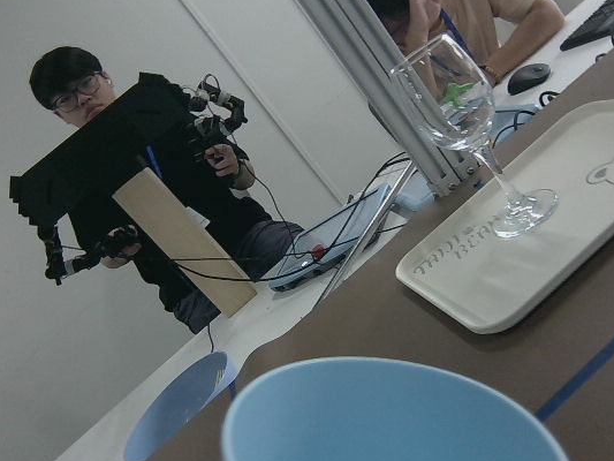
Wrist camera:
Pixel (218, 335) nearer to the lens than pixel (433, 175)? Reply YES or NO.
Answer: NO
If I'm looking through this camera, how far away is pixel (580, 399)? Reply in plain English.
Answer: Looking through the camera, pixel (580, 399) is about 12.6 inches away.
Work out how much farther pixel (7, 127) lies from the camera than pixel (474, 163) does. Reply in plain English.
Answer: Along the optical axis, pixel (7, 127) is offset behind pixel (474, 163) by 64.5 inches.
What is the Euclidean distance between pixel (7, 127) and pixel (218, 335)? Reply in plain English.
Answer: Pixel (218, 335) lies at a distance from pixel (7, 127) of about 65.9 inches.
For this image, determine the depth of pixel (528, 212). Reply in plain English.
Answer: By my estimate, pixel (528, 212) is 20.5 inches from the camera.
